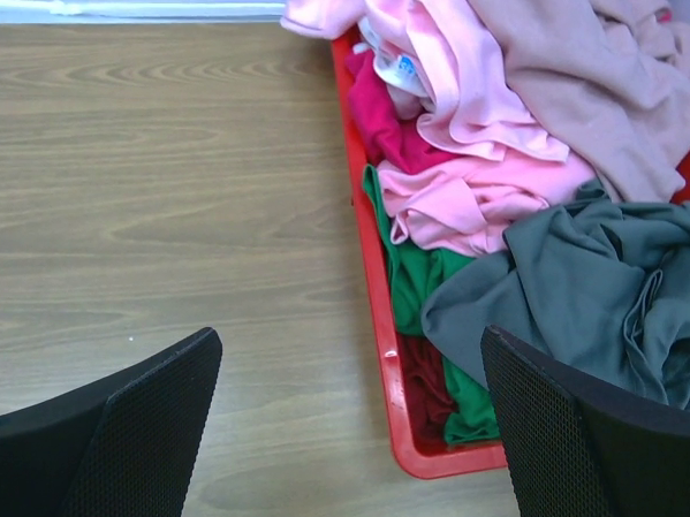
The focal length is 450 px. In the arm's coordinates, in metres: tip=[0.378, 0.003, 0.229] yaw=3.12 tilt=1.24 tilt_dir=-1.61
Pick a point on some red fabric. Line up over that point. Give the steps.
Red fabric: at (392, 138)
Where the gripper would land: (339, 403)
Error right in the picture: about 0.034 m
Error up in the picture: about 0.174 m
Picture right, in the arm's axes = (cos(yaw), sin(yaw)) = (cos(3.12), sin(3.12)) = (-1.000, 0.022)
Picture up, in the arm's axes = (-sin(yaw), cos(yaw)) = (-0.022, -1.000)
Move = error right * picture right + error up * picture up = 0.034 * (-1.000, 0.022) + 0.174 * (-0.022, -1.000) = (-0.038, -0.173) m
New position = tip + move = (0.378, 0.003) + (-0.038, -0.173) = (0.340, -0.170) m
Length of the move = sqrt((-0.038)^2 + (-0.173)^2) = 0.177 m
Lined up before moving (within 0.02 m)? 0.177 >= 0.02, so no
